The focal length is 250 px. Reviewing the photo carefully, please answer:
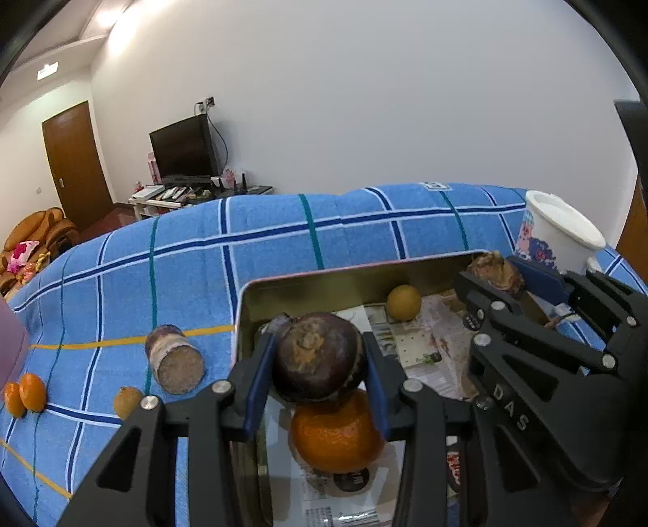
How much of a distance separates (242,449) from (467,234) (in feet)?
0.866

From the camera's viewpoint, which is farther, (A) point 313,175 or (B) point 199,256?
(A) point 313,175

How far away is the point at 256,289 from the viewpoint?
158 mm

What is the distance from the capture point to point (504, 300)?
3.62 inches

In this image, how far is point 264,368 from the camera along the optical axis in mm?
91

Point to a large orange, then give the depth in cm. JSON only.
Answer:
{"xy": [335, 436], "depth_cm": 9.1}

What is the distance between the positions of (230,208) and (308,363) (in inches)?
6.96

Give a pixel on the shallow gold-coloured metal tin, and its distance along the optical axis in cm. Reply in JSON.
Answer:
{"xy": [364, 272], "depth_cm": 16.8}

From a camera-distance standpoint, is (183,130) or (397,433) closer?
(397,433)

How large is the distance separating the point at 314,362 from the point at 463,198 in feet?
0.820

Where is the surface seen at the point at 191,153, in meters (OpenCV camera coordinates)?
(-0.857, -0.851, 1.385)

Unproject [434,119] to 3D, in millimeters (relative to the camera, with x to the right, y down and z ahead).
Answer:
(495, -665, 801)

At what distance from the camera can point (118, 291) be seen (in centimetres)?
18.8

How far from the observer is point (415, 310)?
0.172m

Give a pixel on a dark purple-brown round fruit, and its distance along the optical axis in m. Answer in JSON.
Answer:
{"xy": [320, 357], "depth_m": 0.096}

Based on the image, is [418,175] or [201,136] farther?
[201,136]

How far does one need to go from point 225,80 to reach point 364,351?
169.0 centimetres

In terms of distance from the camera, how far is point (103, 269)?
19.1 centimetres

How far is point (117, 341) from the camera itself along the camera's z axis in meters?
0.172

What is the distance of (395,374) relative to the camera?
3.26 inches
